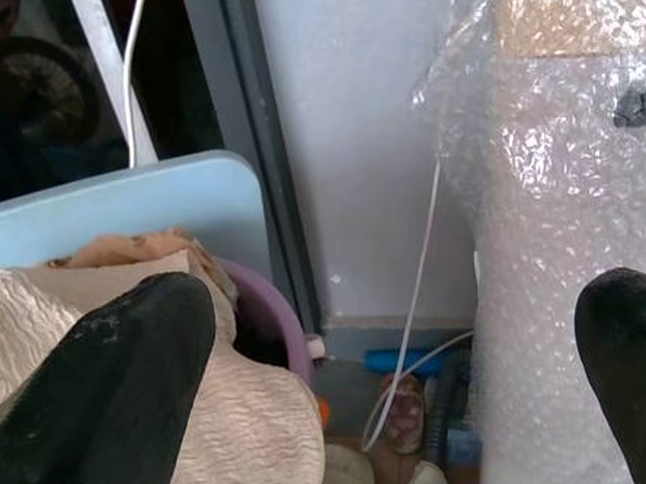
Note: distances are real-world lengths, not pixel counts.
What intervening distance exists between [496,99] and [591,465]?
9.95 inches

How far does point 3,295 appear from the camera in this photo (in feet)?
0.929

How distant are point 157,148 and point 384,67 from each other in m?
0.462

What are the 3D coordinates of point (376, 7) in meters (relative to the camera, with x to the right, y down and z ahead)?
(0.072, -0.315, 0.812)

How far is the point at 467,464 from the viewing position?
3.095 feet

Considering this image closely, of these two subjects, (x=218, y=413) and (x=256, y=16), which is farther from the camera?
(x=256, y=16)

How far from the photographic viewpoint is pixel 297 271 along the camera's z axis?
101.7 centimetres

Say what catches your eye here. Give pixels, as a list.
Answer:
- white cable [413,303]

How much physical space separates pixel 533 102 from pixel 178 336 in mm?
244

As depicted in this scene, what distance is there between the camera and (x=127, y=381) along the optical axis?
7.0 centimetres

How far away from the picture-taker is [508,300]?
353mm

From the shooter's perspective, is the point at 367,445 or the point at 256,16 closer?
the point at 256,16

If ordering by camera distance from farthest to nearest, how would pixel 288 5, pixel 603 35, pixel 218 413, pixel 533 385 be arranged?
pixel 288 5 > pixel 533 385 > pixel 218 413 > pixel 603 35

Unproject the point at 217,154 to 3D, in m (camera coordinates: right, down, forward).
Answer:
(-0.094, -0.078, 0.546)

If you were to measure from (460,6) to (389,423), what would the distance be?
81.7 cm

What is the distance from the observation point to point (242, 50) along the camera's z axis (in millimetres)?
833

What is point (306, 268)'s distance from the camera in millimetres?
1037

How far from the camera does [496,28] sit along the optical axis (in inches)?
11.11
